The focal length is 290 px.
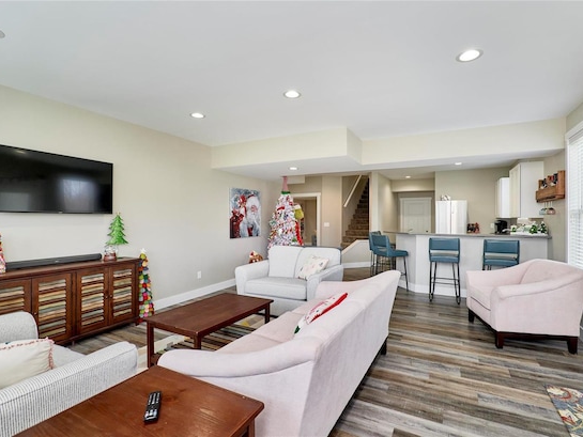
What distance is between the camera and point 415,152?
4.31 meters

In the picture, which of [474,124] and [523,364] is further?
[474,124]

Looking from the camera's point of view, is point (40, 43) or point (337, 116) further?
point (337, 116)

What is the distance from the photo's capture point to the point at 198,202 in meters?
4.99

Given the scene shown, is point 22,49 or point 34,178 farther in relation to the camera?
point 34,178

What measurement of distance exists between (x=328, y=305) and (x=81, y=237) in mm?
3161

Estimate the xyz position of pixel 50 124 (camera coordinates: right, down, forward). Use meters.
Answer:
(-2.58, -1.01, 3.23)

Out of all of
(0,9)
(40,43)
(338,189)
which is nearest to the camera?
(0,9)

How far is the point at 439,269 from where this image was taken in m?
5.02

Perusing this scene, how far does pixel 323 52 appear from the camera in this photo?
2229mm

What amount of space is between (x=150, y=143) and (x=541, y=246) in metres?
5.96

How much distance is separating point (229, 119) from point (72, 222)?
2187 millimetres

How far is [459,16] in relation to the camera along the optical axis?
1.79 meters

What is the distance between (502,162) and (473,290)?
111 inches

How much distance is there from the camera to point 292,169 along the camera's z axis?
515 cm

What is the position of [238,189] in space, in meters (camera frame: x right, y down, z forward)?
(-1.05, -0.57, 5.81)

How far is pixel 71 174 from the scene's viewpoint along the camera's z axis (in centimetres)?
331

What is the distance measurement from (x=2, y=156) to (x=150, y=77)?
1.58 m

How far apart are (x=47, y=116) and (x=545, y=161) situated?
644cm

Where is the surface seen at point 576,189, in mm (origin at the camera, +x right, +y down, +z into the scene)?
(3269, -331, 3170)

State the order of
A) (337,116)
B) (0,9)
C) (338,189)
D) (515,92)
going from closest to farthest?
(0,9) < (515,92) < (337,116) < (338,189)

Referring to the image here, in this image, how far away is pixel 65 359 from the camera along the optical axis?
5.79 feet

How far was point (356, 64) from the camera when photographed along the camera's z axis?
2392mm
